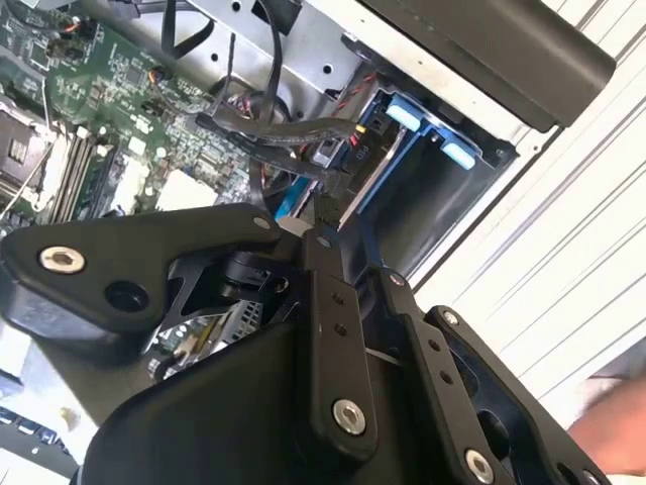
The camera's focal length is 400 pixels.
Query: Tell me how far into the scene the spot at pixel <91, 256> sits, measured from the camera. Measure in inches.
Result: 2.8 inches
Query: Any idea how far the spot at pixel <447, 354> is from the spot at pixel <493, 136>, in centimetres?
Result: 12.5 centimetres
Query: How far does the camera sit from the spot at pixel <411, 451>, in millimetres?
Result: 71 millimetres
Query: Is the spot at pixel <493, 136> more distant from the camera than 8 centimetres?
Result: Yes
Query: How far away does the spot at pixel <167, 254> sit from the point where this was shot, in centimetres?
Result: 8.2 centimetres
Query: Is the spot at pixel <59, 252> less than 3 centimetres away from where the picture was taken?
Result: No
